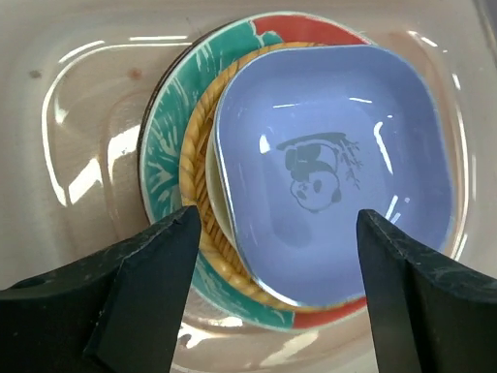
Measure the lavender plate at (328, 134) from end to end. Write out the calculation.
True size ~ 14.5 cm
Edges: (311, 48), (358, 296)
Apparent size = sqrt((358 - 311)**2 + (296 - 48)**2) = 252 px
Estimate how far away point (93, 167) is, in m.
0.245
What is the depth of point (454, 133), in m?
0.357
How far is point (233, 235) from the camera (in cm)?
19.5
